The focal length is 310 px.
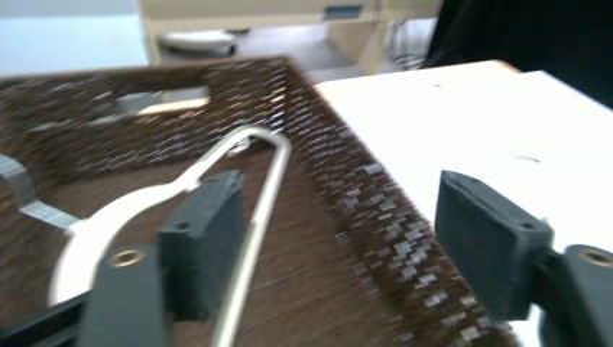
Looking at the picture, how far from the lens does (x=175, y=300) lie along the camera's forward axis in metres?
0.070

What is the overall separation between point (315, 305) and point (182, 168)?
0.211m

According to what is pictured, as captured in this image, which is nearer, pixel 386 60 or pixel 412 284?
pixel 412 284

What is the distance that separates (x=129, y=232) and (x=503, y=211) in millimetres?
312

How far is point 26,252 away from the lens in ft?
0.787

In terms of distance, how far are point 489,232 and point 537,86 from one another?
71.6 centimetres

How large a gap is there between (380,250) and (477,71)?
61.0 centimetres

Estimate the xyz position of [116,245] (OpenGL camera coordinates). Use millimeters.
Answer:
(-174, -65, -285)

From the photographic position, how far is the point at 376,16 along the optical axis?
1631 mm

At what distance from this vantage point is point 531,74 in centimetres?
65.9

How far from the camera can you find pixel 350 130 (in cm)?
25.3

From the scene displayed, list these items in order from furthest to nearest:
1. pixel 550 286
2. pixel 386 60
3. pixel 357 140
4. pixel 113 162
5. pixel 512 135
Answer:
pixel 386 60 → pixel 512 135 → pixel 113 162 → pixel 357 140 → pixel 550 286

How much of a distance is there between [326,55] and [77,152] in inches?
73.81

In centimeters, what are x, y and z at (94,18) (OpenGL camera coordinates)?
(-75.0, 55.0, -109.9)

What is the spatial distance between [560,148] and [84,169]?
25.25 inches

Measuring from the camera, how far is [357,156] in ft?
0.821

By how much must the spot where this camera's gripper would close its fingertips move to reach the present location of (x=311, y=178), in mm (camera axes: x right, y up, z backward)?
(-4, 2, -235)

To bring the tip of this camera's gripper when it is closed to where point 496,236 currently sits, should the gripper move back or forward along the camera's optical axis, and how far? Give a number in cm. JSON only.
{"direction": "back", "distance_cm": 4.0}

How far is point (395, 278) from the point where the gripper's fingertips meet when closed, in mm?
158

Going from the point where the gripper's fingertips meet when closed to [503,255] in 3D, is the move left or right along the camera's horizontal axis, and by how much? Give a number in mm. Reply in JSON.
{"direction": "right", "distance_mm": 36}

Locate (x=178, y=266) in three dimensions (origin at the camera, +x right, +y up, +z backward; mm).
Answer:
(-28, -20, -68)

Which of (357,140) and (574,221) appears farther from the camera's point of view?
(574,221)

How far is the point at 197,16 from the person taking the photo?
1291mm

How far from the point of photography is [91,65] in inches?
46.59

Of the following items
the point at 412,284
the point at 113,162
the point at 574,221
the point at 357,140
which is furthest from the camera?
the point at 574,221

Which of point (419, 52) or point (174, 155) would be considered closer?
point (174, 155)

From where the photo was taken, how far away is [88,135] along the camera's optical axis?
0.999 ft
